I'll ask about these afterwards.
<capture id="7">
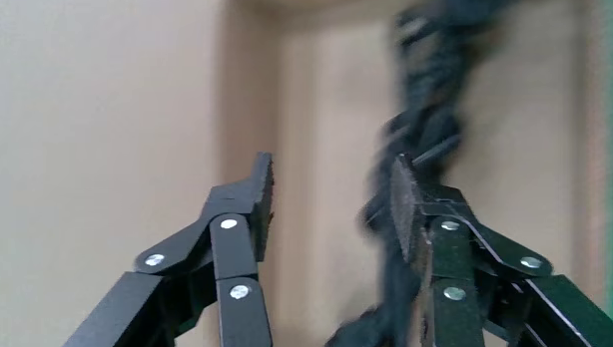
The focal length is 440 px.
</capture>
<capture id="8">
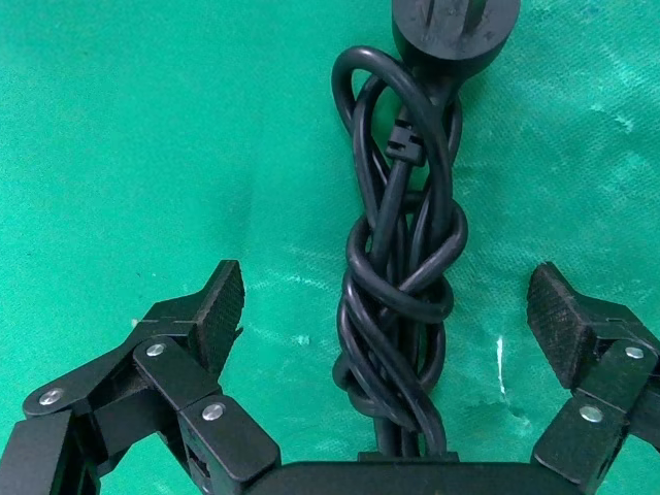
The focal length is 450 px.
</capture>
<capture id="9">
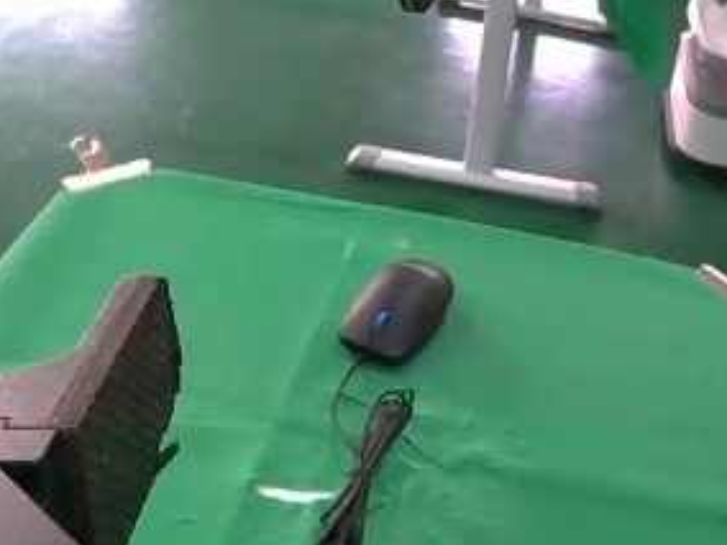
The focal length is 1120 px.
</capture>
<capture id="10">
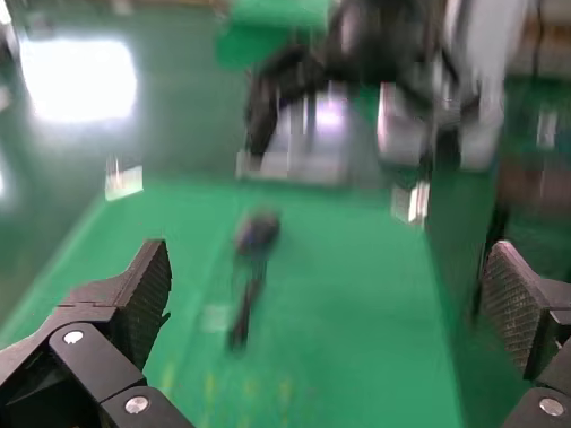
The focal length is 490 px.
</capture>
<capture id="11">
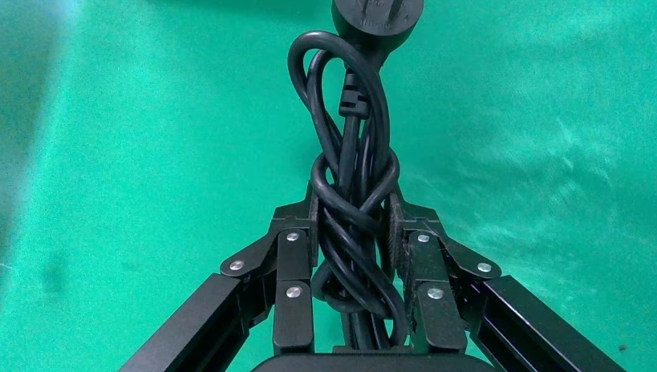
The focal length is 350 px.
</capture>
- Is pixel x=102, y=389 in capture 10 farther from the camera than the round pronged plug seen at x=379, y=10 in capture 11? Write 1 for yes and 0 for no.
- 0
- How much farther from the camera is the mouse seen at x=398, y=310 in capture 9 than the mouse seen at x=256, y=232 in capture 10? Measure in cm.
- 14.9 centimetres
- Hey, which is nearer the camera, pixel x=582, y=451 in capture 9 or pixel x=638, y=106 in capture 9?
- pixel x=582, y=451 in capture 9
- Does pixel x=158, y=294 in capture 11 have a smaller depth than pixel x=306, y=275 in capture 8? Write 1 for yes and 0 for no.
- 0
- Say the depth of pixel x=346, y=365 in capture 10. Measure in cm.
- 50.0 centimetres
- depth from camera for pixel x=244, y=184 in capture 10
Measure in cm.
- 70.8 centimetres
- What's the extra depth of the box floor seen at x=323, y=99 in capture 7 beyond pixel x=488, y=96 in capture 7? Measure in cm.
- 5.1 centimetres
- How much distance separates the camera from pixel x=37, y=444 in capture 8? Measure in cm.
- 8.2 centimetres
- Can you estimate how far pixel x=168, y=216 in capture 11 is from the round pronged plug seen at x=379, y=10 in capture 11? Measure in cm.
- 21.4 centimetres
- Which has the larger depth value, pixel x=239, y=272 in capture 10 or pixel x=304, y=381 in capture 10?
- pixel x=239, y=272 in capture 10
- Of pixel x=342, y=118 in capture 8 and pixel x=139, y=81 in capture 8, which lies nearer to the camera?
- pixel x=342, y=118 in capture 8
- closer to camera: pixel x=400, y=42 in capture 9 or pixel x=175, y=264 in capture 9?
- pixel x=175, y=264 in capture 9
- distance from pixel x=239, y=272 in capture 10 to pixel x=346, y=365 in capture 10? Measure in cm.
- 17.3 centimetres
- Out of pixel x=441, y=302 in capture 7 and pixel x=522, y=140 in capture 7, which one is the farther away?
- pixel x=522, y=140 in capture 7
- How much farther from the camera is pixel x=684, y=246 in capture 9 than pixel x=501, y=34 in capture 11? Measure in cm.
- 175.8 centimetres
